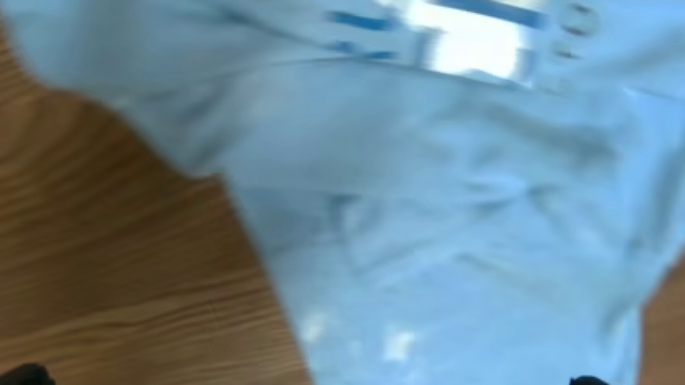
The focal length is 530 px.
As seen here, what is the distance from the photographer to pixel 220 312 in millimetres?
302

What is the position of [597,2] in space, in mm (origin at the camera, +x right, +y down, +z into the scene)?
(124, -92, 266)

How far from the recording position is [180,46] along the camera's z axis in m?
0.264

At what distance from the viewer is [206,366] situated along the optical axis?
31.0 cm

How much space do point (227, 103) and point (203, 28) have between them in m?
0.039

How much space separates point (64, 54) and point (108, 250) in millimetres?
105

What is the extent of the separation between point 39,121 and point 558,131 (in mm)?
277

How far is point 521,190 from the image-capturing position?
305 millimetres

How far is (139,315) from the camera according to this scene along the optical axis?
0.973 feet

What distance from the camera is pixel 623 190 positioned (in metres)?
0.313

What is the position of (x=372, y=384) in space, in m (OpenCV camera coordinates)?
(0.018, 0.118, 0.324)

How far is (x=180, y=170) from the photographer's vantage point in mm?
279

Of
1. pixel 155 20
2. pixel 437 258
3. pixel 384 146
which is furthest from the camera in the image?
pixel 437 258

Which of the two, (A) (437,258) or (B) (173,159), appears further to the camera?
(A) (437,258)

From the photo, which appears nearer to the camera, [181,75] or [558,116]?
[181,75]

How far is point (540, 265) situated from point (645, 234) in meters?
0.063

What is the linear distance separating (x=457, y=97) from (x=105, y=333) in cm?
23.9

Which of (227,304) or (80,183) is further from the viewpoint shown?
(227,304)

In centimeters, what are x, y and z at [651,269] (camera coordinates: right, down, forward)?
(18.4, 4.7, 32.5)

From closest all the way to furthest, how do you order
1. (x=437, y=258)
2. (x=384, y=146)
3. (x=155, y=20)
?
1. (x=155, y=20)
2. (x=384, y=146)
3. (x=437, y=258)

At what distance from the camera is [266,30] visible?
0.268 meters

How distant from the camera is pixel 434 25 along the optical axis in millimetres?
252

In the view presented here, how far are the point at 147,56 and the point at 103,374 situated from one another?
186 mm
